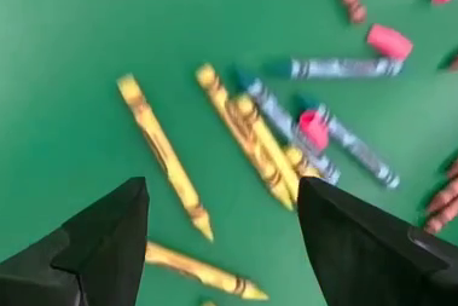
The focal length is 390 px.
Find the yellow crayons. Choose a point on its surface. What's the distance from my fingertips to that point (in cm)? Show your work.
Where the fingertips would meet: pixel (223, 196), depth ≈ 11.0 cm
Yellow crayons: pixel (162, 154), depth ≈ 19.0 cm
Ahead = object depth − fingertip depth = 19.0 − 11.0 = 8.0 cm
Right of the fingertips ≈ -2.2 cm
Down from the fingertips ≈ -0.7 cm
Distance = √(ahead² + right² + down²) = √(8.0² + (-2.2)² + (-0.7)²) = 8.3 cm
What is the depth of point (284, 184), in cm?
21.7
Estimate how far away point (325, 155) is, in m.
0.232
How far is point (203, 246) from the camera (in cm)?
20.5
